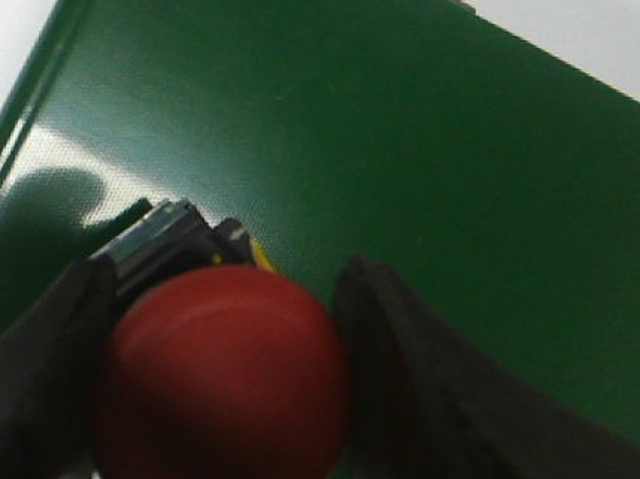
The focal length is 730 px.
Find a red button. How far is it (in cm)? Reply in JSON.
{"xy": [223, 397], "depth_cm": 10.5}
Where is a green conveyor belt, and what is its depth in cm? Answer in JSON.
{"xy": [419, 178], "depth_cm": 21.4}
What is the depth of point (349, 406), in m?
0.113
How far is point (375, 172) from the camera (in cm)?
21.1
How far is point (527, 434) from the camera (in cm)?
7.1
